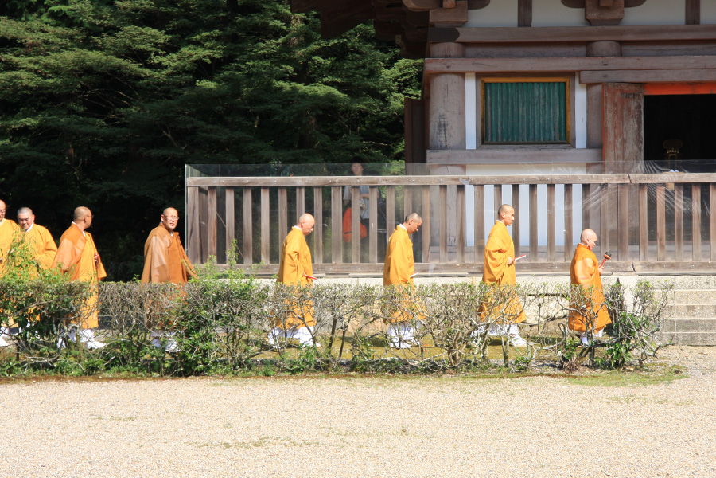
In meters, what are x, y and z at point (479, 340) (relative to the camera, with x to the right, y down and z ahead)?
(1.09, 0.91, 13.36)

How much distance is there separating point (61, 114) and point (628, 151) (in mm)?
21394

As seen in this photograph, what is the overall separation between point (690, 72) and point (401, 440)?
12536mm

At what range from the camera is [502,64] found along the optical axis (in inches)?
814

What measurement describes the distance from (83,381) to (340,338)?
2487 millimetres

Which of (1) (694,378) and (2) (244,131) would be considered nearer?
(1) (694,378)

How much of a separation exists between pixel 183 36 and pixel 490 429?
31943 mm

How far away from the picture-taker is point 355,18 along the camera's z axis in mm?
27953

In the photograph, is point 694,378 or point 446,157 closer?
point 694,378

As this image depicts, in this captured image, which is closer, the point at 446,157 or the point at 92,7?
the point at 446,157

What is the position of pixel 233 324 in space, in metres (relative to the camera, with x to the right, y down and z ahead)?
(-1.11, 0.76, 13.24)

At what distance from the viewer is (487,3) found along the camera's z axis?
2070cm

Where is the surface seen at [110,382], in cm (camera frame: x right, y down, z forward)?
(-215, 125, 1287)

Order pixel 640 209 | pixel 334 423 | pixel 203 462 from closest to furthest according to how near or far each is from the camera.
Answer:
pixel 203 462
pixel 334 423
pixel 640 209

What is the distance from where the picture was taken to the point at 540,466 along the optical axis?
8.37 meters

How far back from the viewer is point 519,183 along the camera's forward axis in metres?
18.4

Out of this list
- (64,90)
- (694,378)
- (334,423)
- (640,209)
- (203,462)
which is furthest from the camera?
(64,90)

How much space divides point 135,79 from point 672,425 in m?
32.1

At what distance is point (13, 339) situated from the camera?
1350cm

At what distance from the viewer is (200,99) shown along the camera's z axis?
123 feet

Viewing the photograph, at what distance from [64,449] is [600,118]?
13045 millimetres

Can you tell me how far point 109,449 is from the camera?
9109 millimetres

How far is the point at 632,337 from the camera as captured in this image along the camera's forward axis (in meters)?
13.2
